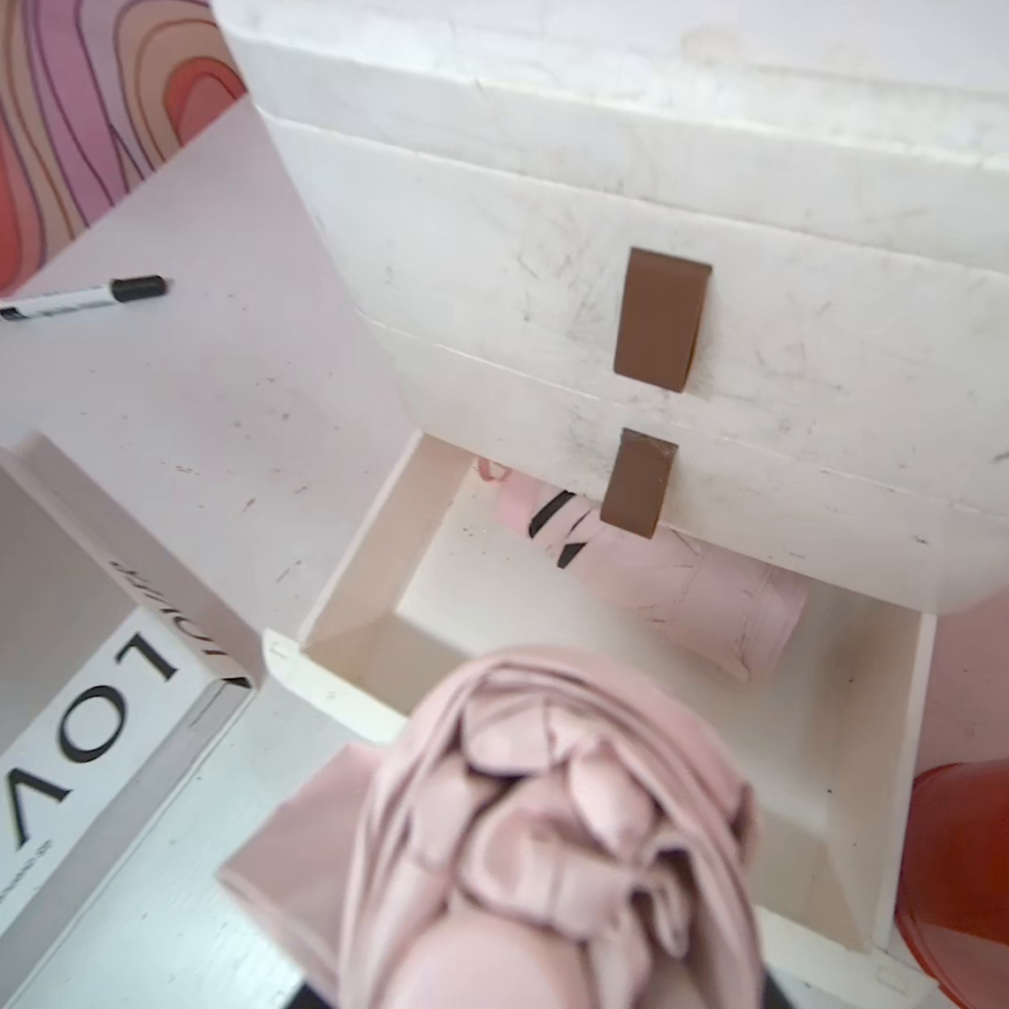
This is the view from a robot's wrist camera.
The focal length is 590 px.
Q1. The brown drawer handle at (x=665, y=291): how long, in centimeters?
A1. ~3 cm

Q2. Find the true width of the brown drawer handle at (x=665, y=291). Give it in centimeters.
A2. ~2 cm

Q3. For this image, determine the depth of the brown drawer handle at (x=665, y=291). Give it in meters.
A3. ~0.15 m

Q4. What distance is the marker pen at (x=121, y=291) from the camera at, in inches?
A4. ~19 in

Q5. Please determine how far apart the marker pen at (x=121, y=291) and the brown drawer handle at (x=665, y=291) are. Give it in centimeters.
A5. ~50 cm

